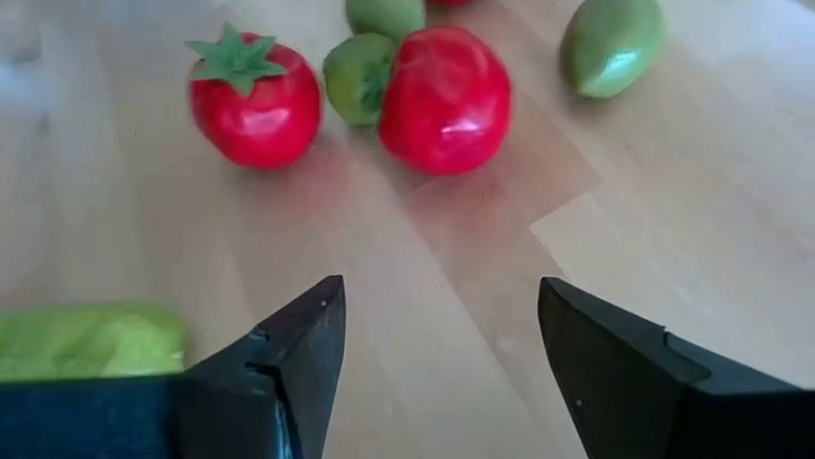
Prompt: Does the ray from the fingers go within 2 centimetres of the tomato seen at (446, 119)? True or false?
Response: false

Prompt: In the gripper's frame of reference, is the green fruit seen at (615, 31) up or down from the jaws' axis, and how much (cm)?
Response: up 7.6

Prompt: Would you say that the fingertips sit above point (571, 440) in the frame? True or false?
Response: true

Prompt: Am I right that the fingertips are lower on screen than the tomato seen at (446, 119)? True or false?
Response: true

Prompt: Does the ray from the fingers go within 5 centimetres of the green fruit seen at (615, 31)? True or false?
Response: false

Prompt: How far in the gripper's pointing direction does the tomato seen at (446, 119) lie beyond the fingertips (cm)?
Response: 9.0

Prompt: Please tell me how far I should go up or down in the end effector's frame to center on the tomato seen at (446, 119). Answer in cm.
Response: up 3.7

